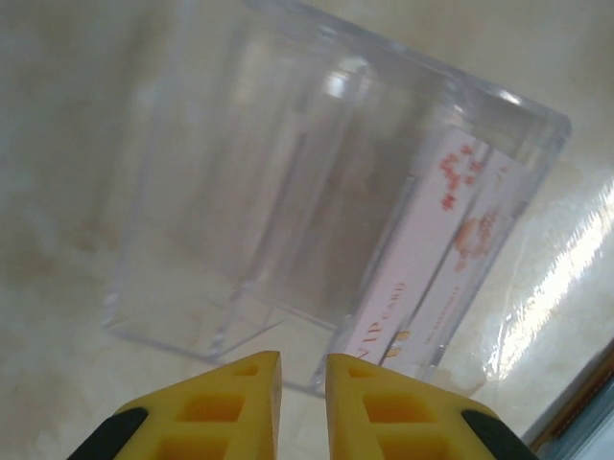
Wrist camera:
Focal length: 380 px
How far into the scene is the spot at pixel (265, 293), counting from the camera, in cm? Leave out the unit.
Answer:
17.1
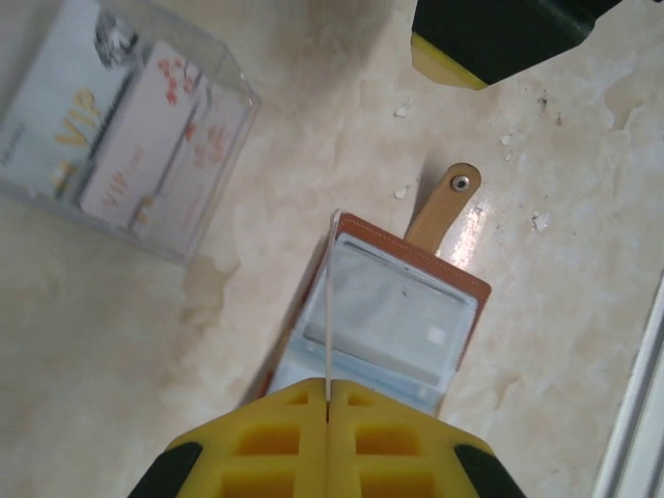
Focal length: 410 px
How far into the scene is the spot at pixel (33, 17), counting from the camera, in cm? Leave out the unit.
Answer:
21.8
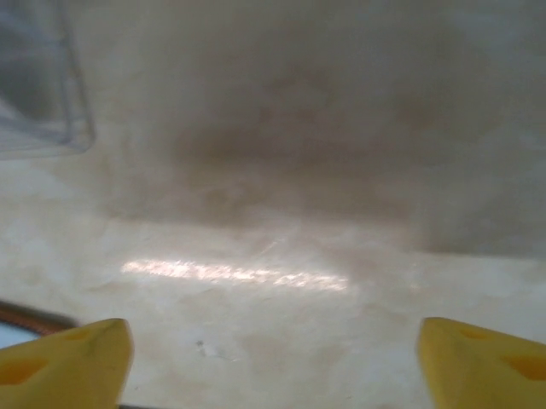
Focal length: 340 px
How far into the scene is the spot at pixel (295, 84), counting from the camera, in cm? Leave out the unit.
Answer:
10.4
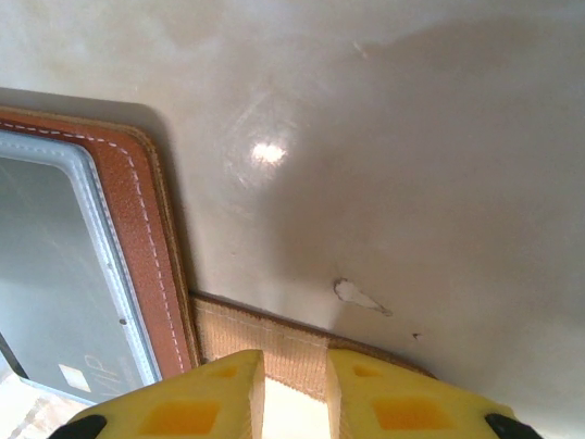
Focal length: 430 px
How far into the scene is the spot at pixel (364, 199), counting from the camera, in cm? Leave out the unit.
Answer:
6.9
